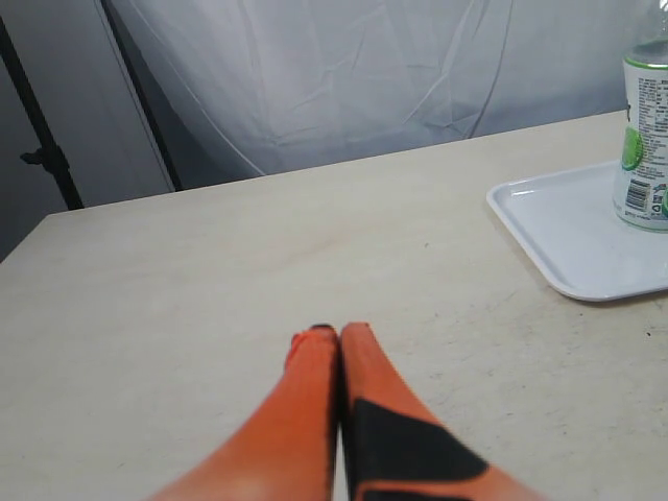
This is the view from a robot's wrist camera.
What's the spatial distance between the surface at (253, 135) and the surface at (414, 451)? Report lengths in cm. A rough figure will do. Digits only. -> 77
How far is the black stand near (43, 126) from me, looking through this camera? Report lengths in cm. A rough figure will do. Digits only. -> 76
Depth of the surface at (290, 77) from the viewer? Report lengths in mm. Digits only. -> 749
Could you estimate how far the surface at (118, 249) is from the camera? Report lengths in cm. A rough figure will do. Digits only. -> 61
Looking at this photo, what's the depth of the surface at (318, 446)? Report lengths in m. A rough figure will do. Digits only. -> 0.07
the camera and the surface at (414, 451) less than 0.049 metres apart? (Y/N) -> N
